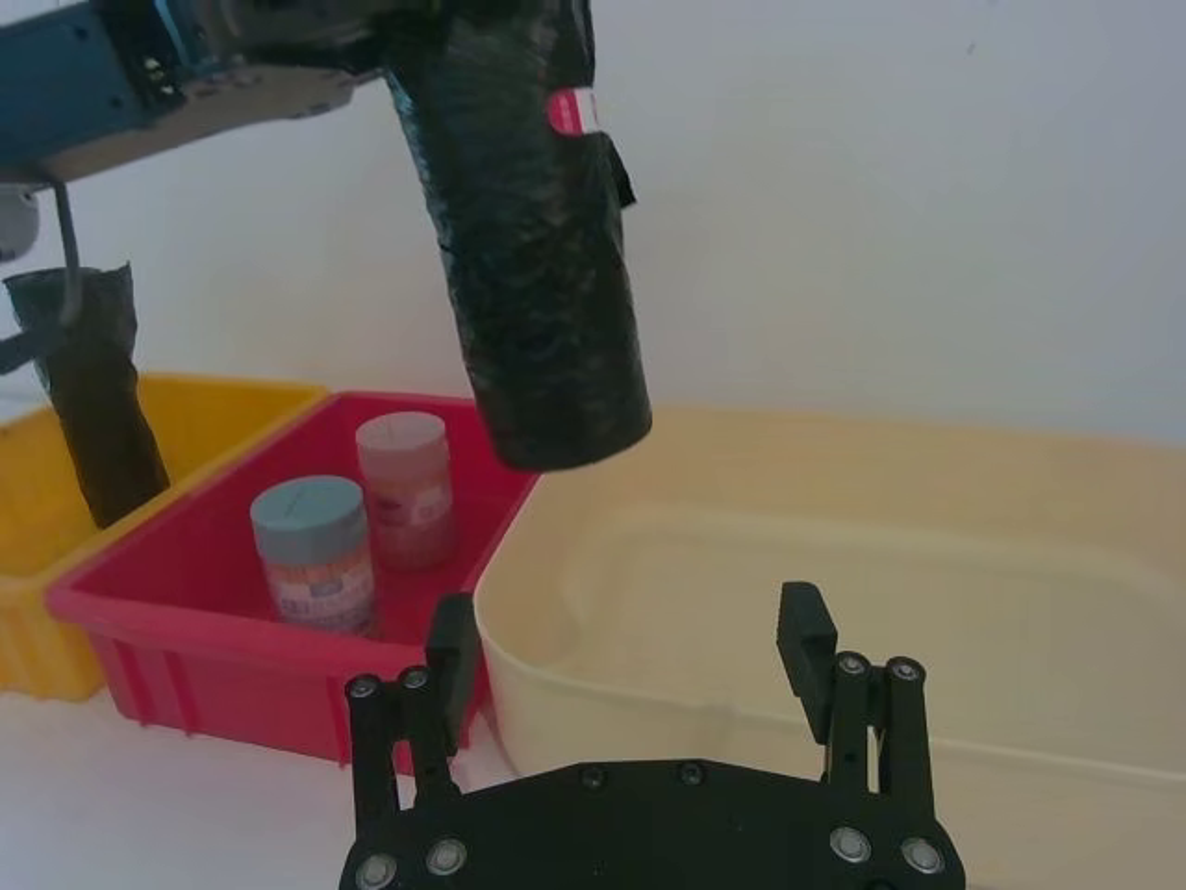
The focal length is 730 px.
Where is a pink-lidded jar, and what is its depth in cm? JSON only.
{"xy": [401, 445], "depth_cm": 38.7}
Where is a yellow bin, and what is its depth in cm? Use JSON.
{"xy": [208, 418], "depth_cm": 51.8}
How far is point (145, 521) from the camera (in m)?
0.342
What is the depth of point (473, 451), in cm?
47.8
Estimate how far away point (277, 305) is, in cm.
55.4
